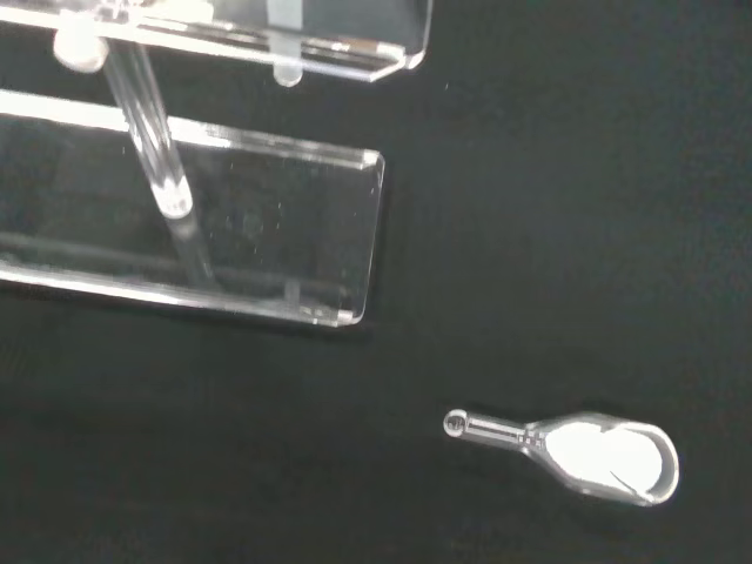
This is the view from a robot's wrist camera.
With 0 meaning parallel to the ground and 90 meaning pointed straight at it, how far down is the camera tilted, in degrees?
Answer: 67
